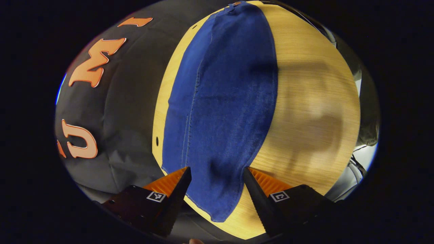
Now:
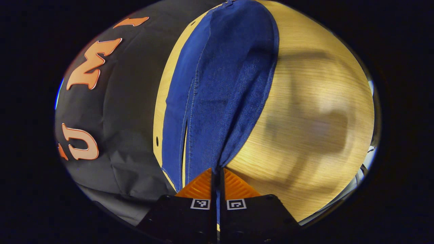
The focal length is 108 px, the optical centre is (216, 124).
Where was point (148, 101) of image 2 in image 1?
[148, 102]
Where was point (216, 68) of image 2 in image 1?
[215, 70]
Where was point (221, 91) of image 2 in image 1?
[219, 90]
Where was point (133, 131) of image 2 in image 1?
[132, 131]
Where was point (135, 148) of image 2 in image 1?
[134, 148]
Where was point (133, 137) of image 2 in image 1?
[132, 137]
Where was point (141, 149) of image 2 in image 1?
[140, 150]
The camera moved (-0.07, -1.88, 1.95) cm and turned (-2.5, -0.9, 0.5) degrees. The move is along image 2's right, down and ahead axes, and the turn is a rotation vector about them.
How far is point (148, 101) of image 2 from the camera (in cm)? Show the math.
Match in image 1: (148, 102)
Lens distortion: too large to triangulate
Depth by eye ≈ 60.3 cm
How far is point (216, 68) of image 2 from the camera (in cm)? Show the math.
Match in image 1: (215, 70)
Lens distortion: too large to triangulate
Depth by eye ≈ 17.1 cm
